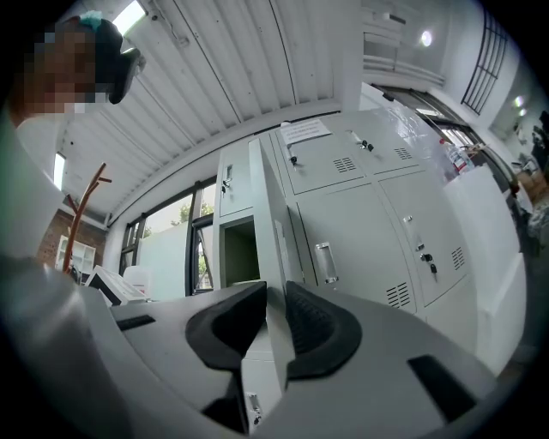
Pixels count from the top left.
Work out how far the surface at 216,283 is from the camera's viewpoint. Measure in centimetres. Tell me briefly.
Looks like 37.0 centimetres.
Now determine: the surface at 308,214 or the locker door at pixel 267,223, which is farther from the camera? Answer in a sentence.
That's the surface at 308,214.
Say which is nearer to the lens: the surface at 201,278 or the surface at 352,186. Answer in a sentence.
I'd say the surface at 352,186.
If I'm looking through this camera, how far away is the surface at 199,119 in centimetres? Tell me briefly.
123.4 centimetres from the camera.
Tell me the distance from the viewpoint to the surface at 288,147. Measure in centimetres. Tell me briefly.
Approximately 51.9 centimetres.
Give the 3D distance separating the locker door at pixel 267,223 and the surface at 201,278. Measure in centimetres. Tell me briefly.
Straight line: 158.7 centimetres.
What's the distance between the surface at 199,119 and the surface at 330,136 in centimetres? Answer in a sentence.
I'd say 163.5 centimetres.
